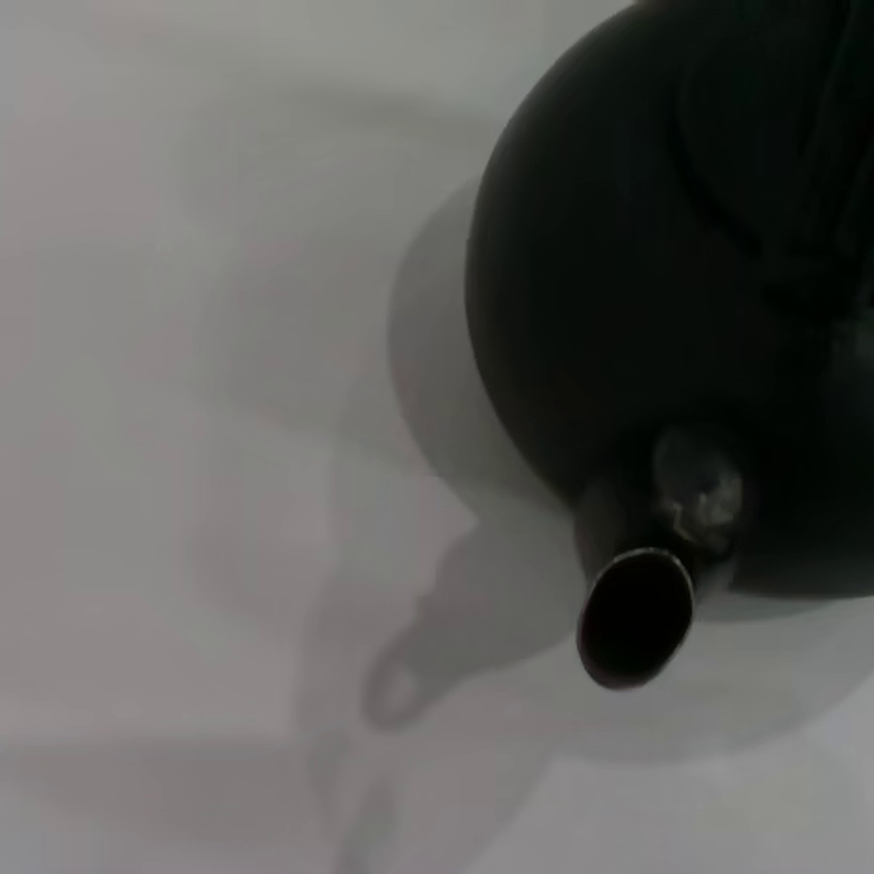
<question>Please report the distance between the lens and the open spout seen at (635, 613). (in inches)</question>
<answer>6in.</answer>
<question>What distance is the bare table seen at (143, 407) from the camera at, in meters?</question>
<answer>0.26m.</answer>
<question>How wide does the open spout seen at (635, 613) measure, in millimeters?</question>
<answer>24mm.</answer>
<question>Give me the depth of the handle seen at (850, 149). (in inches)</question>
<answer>6in.</answer>
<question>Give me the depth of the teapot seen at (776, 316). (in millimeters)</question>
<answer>188mm.</answer>
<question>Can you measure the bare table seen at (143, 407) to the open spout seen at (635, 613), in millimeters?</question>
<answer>145mm.</answer>
